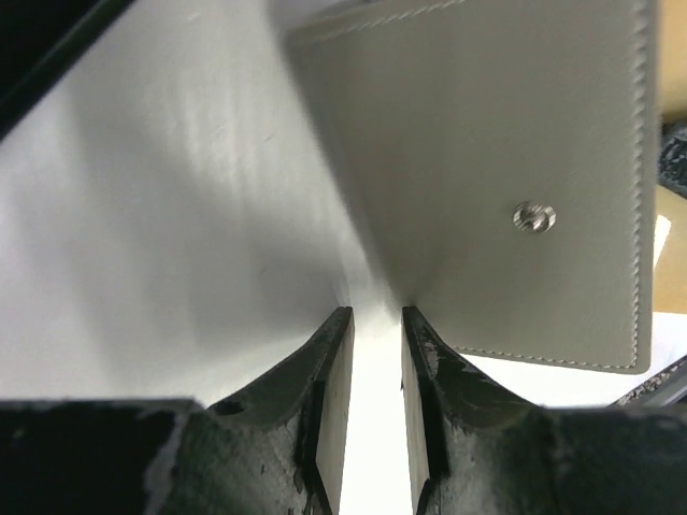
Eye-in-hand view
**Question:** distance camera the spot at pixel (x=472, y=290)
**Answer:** The depth is 13.0 cm.

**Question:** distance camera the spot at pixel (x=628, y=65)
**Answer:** The depth is 7.7 cm.

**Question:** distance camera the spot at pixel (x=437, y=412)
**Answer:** The depth is 7.1 cm.

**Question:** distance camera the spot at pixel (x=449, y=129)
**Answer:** The depth is 10.4 cm.

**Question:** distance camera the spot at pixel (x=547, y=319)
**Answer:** The depth is 12.1 cm.

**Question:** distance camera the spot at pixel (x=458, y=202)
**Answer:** The depth is 11.5 cm.

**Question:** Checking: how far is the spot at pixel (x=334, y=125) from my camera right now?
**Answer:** Depth: 12.3 cm.

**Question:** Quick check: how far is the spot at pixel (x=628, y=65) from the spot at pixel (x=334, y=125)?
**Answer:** Somewhere around 6.9 cm.

